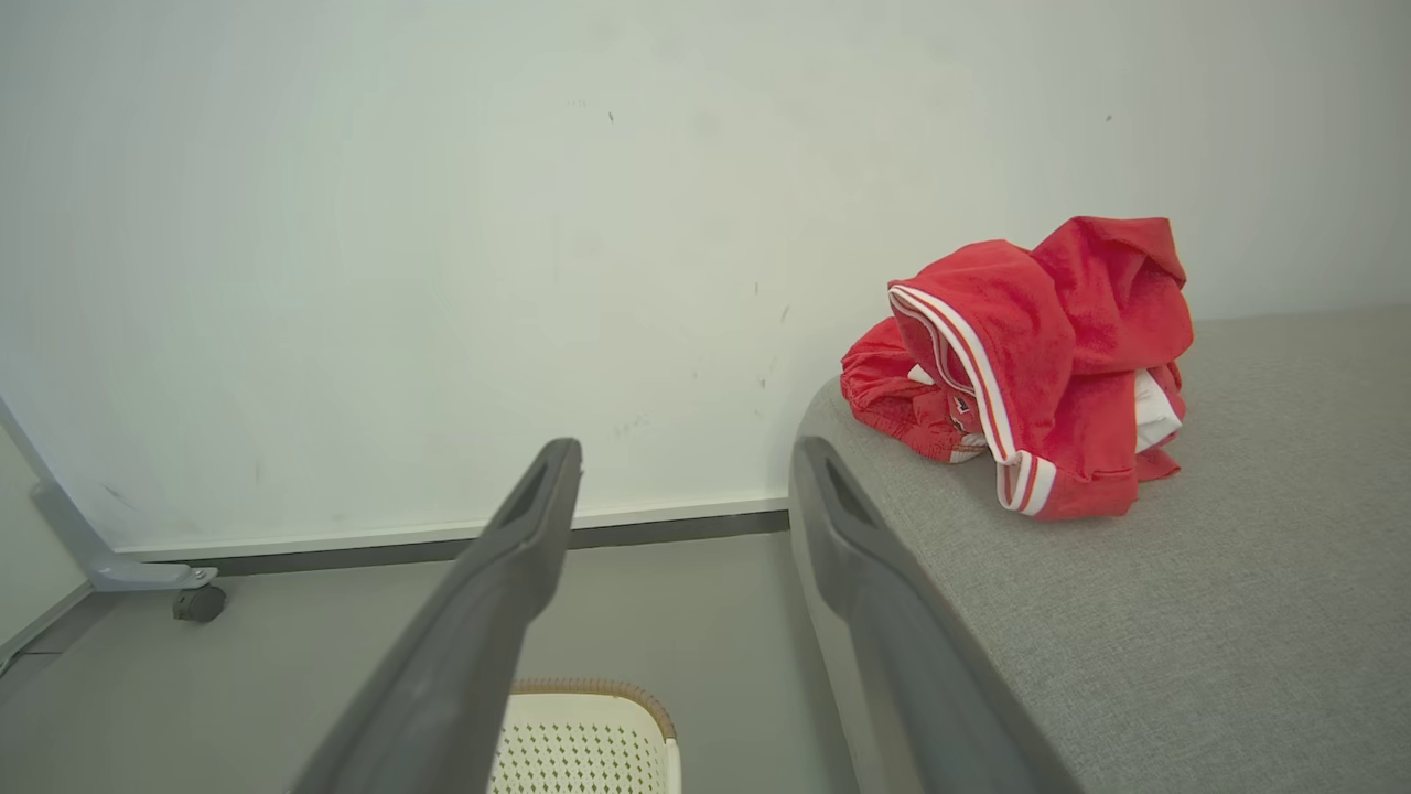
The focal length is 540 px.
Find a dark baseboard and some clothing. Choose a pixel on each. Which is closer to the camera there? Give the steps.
Dark baseboard: pixel (752, 522), depth ≈ 80.9 cm
Clothing: pixel (1031, 329), depth ≈ 29.8 cm
Compare the depths: 29.8 < 80.9
Answer: clothing
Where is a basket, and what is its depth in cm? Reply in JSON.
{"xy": [585, 735], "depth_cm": 49.5}
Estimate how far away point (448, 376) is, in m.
0.705
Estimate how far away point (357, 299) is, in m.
0.656
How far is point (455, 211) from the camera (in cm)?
61.2
